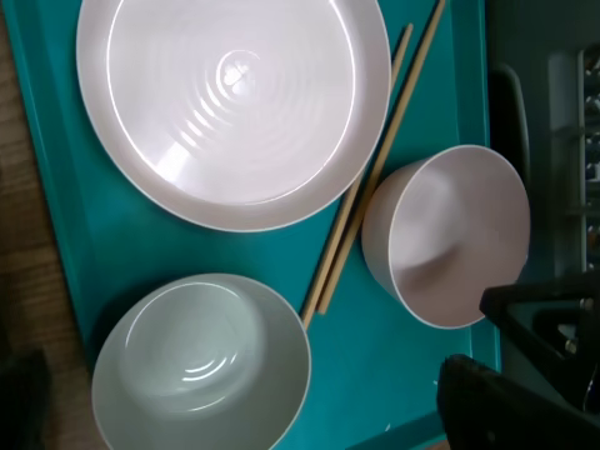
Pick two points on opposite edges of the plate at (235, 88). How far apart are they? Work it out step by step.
Actual size ≈ 18.1 cm
Edge pixels: (89, 115), (385, 115)
Apparent size = 385 − 89 = 296 px
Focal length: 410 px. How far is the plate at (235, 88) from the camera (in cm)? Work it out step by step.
Depth = focal length × actual size / apparent size = 410 × 18.1 / 296 = 25.1 cm
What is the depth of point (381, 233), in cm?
25.6
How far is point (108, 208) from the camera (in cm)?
23.8
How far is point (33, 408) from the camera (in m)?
0.09
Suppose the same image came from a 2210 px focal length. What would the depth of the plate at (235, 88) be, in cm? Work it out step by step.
Depth = focal length × actual size / apparent size = 2210 × 18.1 / 296 = 135.1 cm
